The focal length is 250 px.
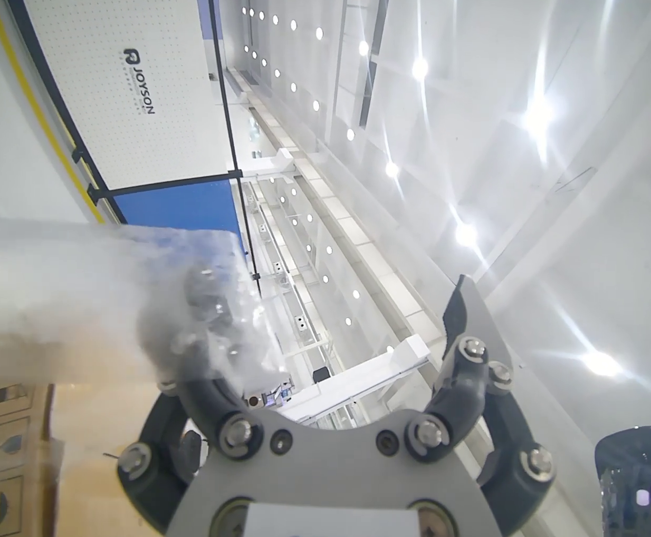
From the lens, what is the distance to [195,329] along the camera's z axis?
0.280 feet

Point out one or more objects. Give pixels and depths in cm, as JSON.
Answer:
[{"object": "ceiling lamps", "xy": [536, 118], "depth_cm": 332.5}]

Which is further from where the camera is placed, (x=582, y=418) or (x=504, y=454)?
(x=582, y=418)

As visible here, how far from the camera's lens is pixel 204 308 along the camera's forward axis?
93mm

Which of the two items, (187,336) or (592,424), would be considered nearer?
(187,336)

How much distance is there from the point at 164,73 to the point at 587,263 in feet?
17.259

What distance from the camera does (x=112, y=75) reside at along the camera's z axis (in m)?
1.547

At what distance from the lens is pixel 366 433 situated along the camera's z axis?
6.3cm

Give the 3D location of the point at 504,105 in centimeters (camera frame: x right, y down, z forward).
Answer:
(271.1, -248.0, 353.0)

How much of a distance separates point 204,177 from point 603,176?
188.11 inches

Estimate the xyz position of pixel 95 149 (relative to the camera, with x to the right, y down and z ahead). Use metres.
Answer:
(-1.715, -0.887, 1.811)

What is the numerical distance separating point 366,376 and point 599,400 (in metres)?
4.196

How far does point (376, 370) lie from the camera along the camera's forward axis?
19.534 feet

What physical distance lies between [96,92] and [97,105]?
0.282 feet

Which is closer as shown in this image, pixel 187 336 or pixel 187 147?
pixel 187 336

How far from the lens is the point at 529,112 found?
3.371 meters

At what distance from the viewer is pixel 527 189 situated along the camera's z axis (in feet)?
12.043

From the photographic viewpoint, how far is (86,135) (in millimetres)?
1729
